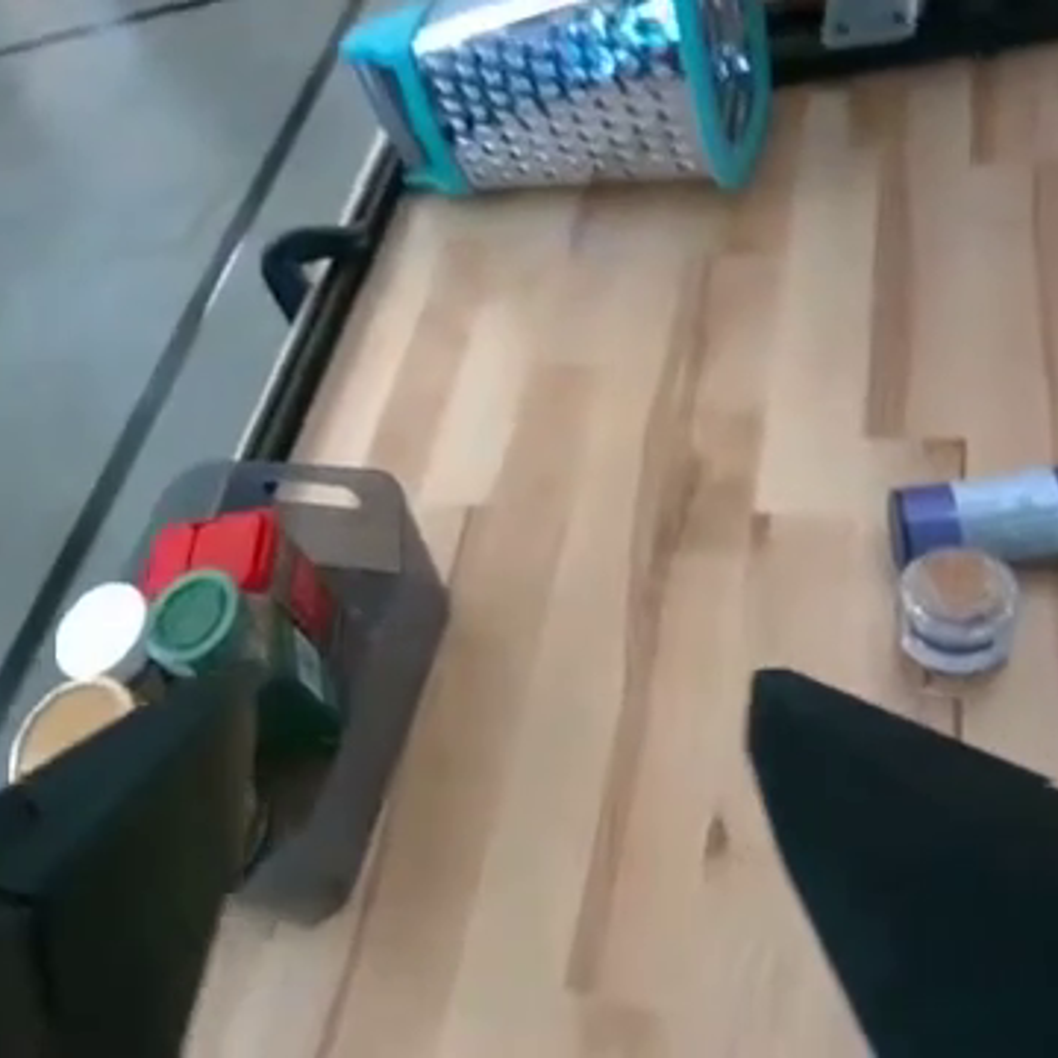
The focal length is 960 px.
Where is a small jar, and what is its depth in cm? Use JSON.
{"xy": [959, 592], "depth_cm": 33.5}
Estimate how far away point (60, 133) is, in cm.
299.1
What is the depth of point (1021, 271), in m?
0.465
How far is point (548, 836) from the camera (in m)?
0.401
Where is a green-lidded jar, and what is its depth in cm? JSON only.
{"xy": [216, 627], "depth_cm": 38.2}
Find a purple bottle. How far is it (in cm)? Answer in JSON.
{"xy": [1033, 515], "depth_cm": 36.7}
